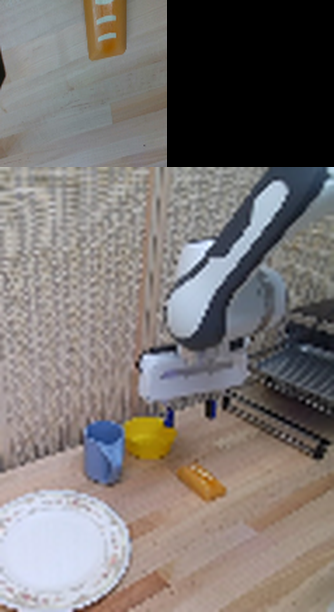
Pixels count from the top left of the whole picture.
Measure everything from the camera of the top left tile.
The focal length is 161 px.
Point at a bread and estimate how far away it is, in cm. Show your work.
Pixel: (104, 28)
Edges: (86, 30), (125, 30)
Apparent span = 125 − 86 = 39 px
Physical span ≈ 4.3 cm
Depth = focal length × physical span / apparent span = 161 × 4.3 / 39 = 17.8 cm
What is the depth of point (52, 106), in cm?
25.2
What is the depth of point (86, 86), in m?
0.24
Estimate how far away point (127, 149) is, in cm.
30.1
